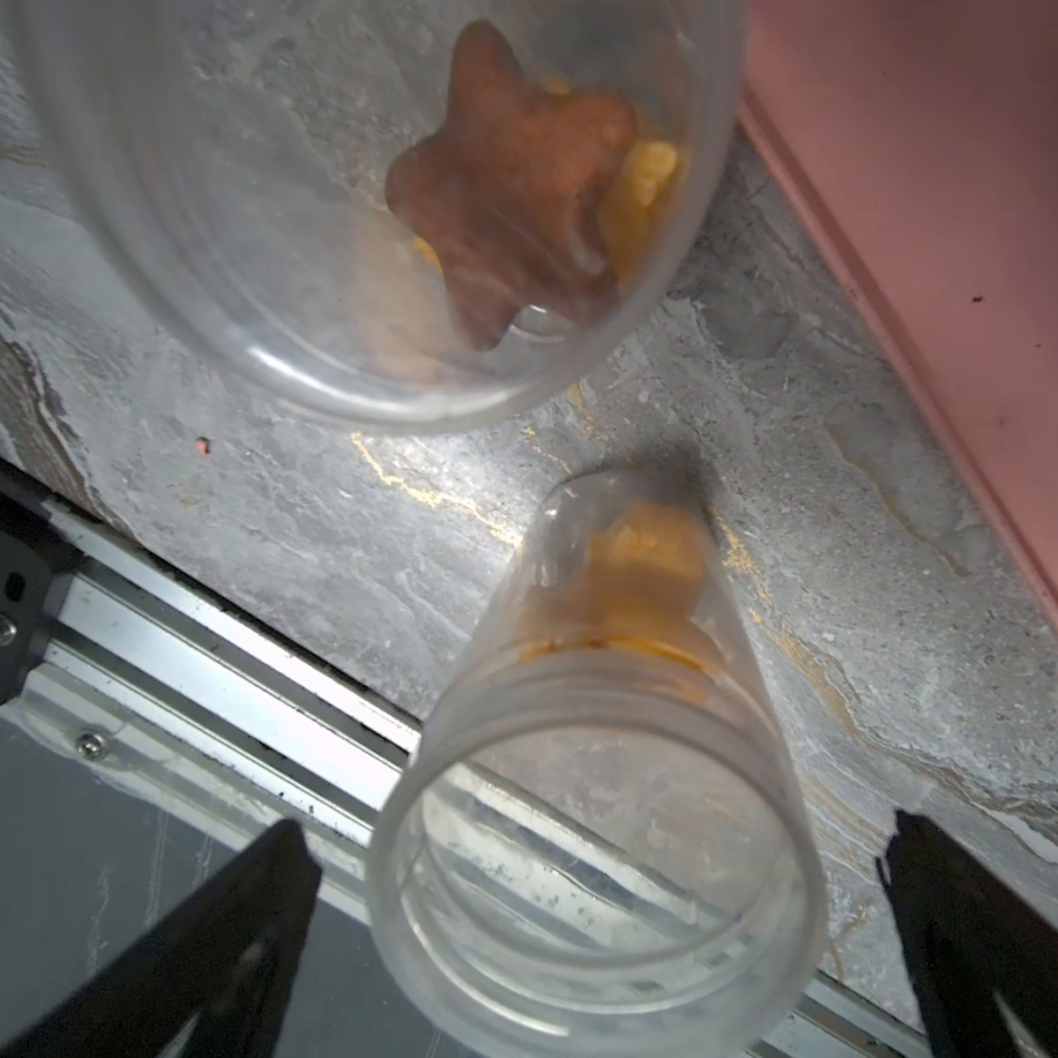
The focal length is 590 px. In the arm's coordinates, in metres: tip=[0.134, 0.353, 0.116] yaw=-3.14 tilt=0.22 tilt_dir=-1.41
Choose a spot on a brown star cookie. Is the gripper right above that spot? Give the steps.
Brown star cookie: pixel (510, 183)
Where the gripper would land: (621, 595)
Offset right in the image ≈ -0.020 m
Offset up in the image ≈ 0.099 m
Image right, in the arm's axes = (cos(yaw), sin(yaw)) = (cos(-3.14), sin(-3.14)) = (-1.000, -0.002)
Image up, in the arm's axes = (-sin(yaw), cos(yaw)) = (0.002, -1.000)
Move = offset right × image right + offset up × image up = -0.020 × (-1.000, -0.002) + 0.099 × (0.002, -1.000) = (0.020, -0.099) m
Target = tip + move = (0.134, 0.353) + (0.020, -0.099) = (0.154, 0.254) m
Distance to move = √(0.020² + (-0.099)²) = 0.101 m
Lined up (within 0.02 m)? 0.101 ≥ 0.02, so no
